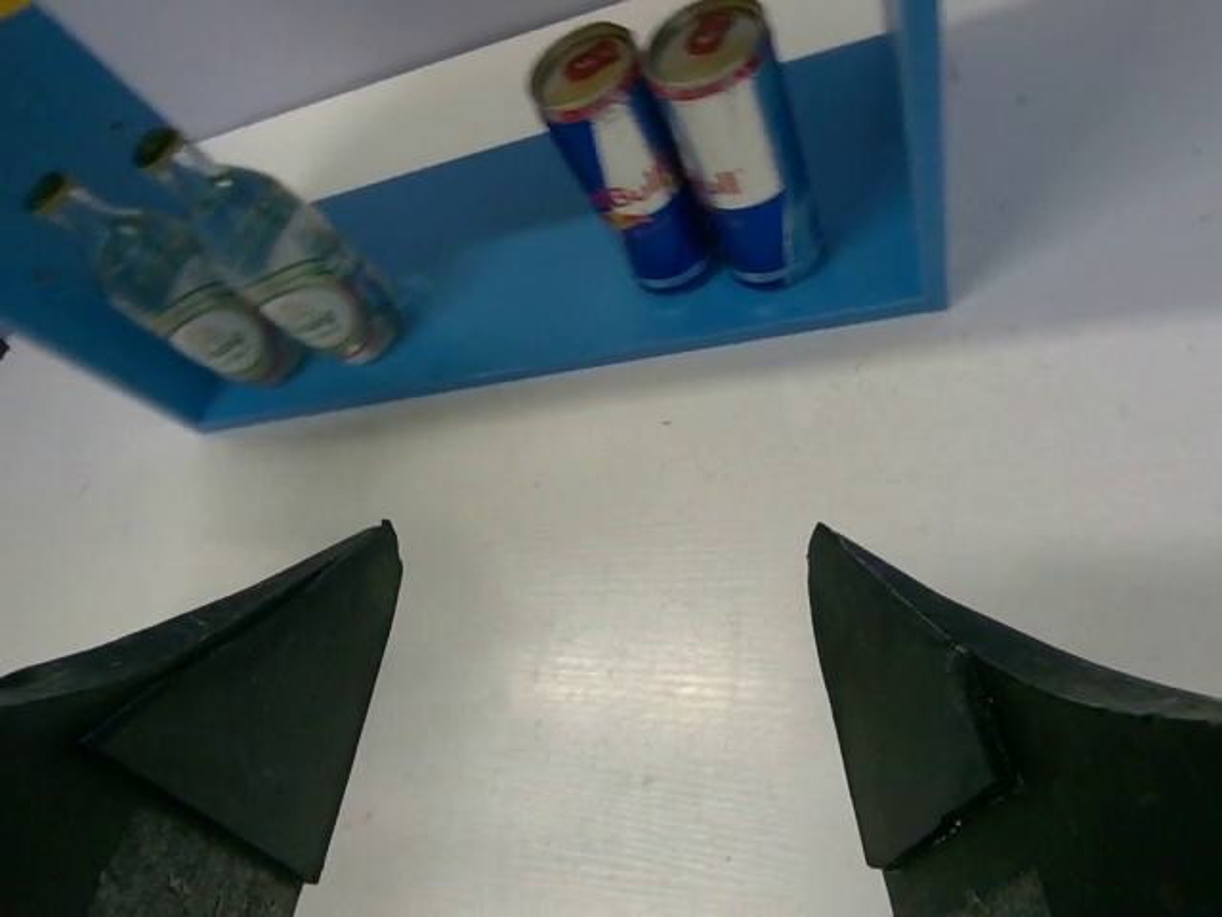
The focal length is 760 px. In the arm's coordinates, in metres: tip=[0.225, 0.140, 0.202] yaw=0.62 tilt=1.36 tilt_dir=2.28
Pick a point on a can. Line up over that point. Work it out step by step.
Can: pixel (596, 104)
Spot straight below the gripper: (800, 700)
Gap right in the image ~ -0.034 m
Gap up in the image ~ 0.214 m
Image right, in the arm's axes = (cos(yaw), sin(yaw)) = (cos(0.62), sin(0.62)) = (0.814, 0.581)
Image up, in the arm's axes = (-sin(yaw), cos(yaw)) = (-0.581, 0.814)
Move = gap right * image right + gap up * image up = -0.034 * (0.814, 0.581) + 0.214 * (-0.581, 0.814) = (-0.152, 0.154) m
Target = tip + move = (0.225, 0.140) + (-0.152, 0.154) = (0.073, 0.294) m
Distance to move = sqrt((-0.152)**2 + 0.154**2) = 0.216 m
Already lined up (within 0.02 m)? 0.216 >= 0.02, so no
